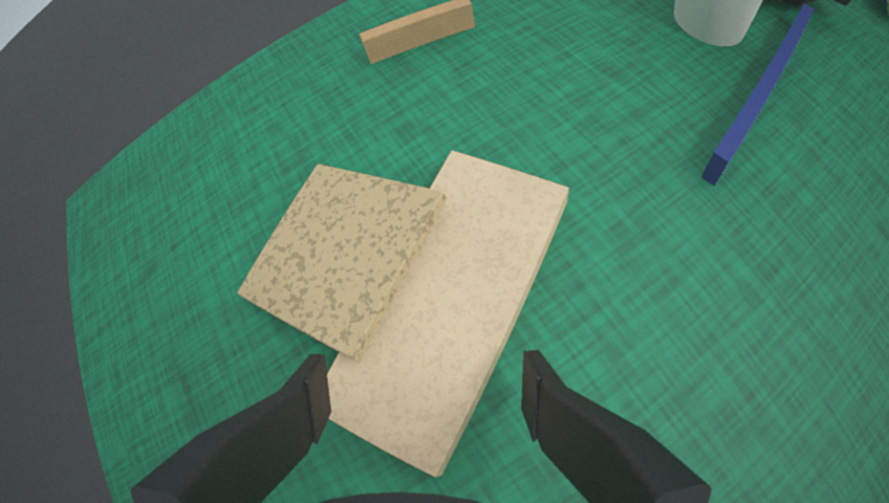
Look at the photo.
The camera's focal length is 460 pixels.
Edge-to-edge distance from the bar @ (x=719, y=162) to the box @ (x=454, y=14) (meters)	0.162
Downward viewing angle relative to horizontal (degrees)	64
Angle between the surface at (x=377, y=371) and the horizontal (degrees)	0
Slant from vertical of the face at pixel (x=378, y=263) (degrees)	79
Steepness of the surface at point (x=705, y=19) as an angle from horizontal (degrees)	84
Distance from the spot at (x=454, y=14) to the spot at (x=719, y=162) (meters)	0.172
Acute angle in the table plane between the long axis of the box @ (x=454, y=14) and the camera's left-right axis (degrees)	19
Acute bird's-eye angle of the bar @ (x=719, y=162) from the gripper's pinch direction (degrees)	44
